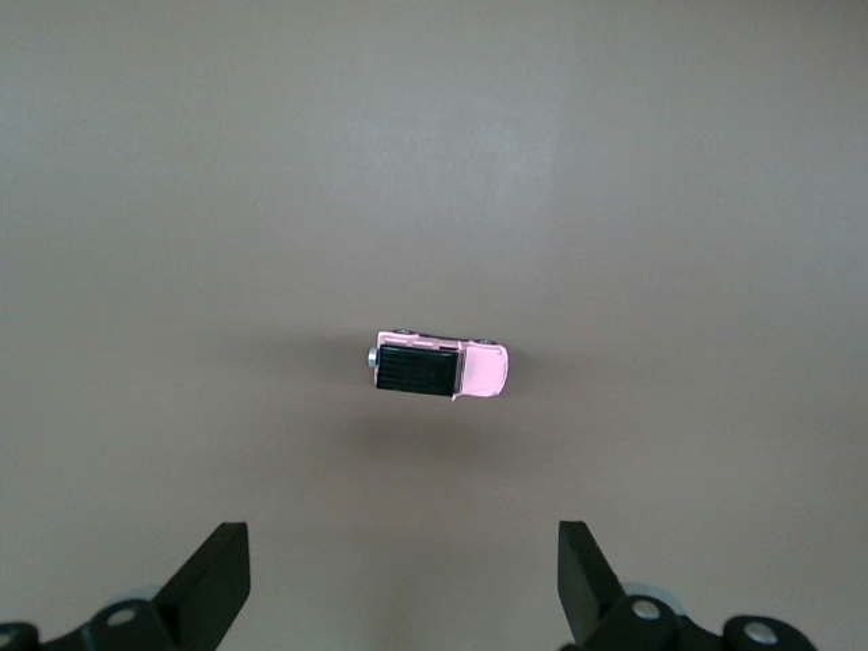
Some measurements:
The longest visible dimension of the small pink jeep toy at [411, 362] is 5.2 in.
